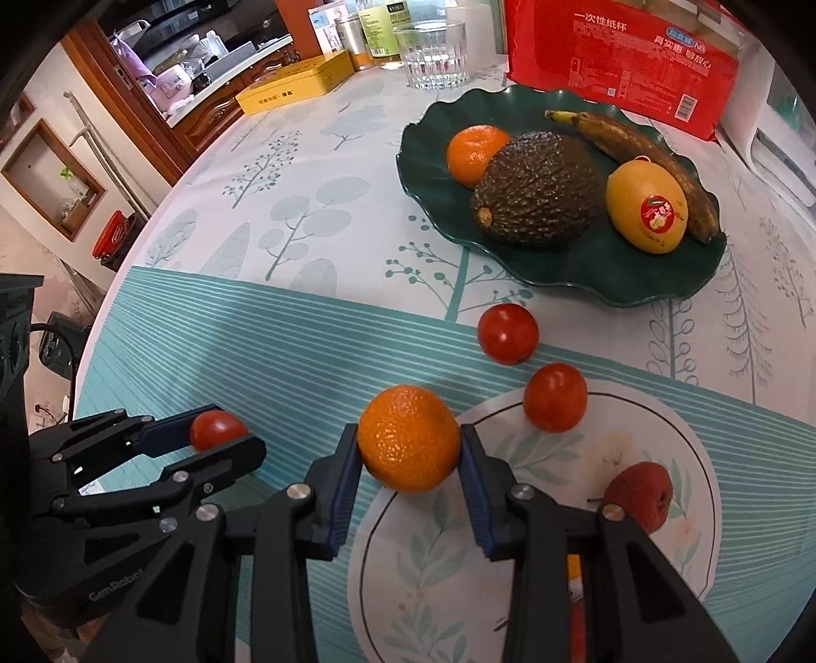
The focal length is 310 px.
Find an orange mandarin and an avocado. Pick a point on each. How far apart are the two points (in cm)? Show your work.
Orange mandarin: pixel (408, 439), depth ≈ 9.8 cm
Avocado: pixel (536, 197), depth ≈ 11.7 cm
Difference in the image plane ≈ 11.1 cm
Depth difference = 11.7 - 9.8 = 1.9 cm
Straight-line distance = √(difference in the image plane² + depth difference²) = √(11.1² + 1.9²) = 11.3 cm
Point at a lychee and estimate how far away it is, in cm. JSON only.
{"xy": [640, 492], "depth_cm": 8.8}
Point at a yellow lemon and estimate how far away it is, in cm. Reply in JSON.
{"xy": [645, 212], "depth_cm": 11.5}
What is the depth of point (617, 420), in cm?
12.3
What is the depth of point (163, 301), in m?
0.222
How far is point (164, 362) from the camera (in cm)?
19.3
